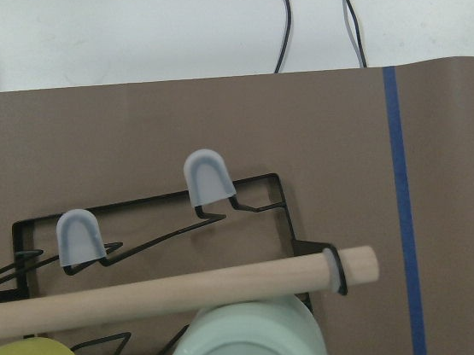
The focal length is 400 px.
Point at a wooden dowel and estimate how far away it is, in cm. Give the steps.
Pixel: (158, 296)
Edge pixels: (134, 283), (139, 318)
Size in the image = √((139 − 134)² + (318 − 283)²) = 35 px
Real size ≈ 1.3 cm
Distance = focal length × real size / size in the image = 400 × 1.3 / 35 = 14.9 cm
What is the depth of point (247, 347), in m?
0.154
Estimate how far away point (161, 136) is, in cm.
35.0
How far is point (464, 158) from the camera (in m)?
0.325
